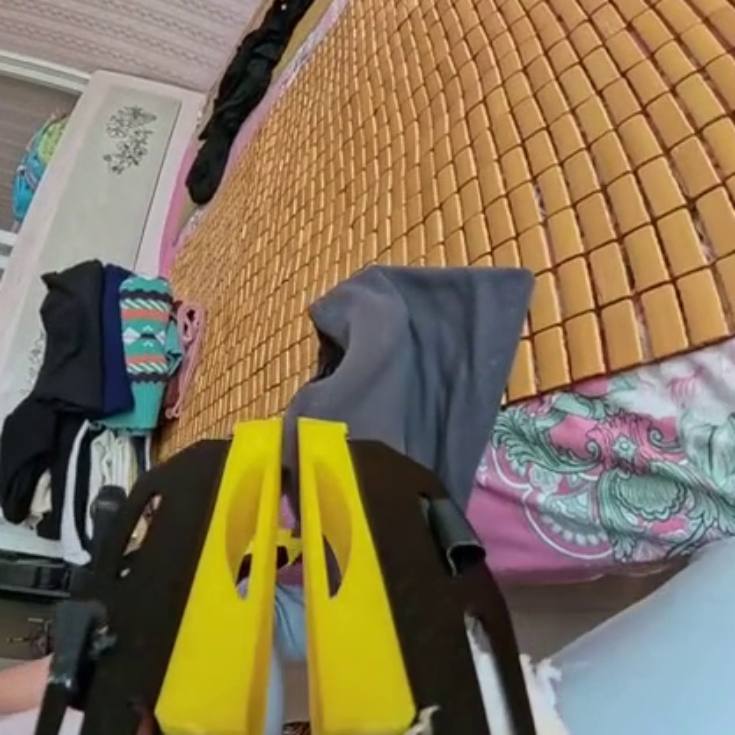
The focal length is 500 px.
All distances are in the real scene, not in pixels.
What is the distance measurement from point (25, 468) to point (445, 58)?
1.078 m

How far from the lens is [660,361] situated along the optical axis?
26.2 centimetres

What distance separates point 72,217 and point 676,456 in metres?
1.938

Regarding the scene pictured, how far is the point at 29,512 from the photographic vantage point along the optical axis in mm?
882

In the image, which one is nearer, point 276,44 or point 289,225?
point 289,225

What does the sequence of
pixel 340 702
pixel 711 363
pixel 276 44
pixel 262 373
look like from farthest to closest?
pixel 276 44 > pixel 262 373 > pixel 711 363 > pixel 340 702

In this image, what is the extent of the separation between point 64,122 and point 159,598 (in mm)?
2433

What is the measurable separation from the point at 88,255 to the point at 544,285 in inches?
67.08

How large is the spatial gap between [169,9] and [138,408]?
5.997 feet

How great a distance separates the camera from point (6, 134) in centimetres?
178.1

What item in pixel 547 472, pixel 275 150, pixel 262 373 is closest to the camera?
pixel 547 472

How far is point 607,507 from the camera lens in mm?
275

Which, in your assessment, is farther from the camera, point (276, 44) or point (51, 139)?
point (51, 139)

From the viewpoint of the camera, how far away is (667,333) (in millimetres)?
259

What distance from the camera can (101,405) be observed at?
36.10 inches

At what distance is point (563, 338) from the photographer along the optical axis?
31.8 centimetres

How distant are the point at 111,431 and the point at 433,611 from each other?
1157mm

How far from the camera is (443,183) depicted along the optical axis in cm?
46.5

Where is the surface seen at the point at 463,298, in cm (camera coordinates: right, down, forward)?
(7.3, -5.2, 37.1)

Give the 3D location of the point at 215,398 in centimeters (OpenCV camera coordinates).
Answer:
(-26.5, 5.2, 83.4)

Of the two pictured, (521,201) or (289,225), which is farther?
(289,225)

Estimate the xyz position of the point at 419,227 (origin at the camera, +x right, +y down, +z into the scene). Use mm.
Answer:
(53, -137, 482)

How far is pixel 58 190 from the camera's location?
1.593 m
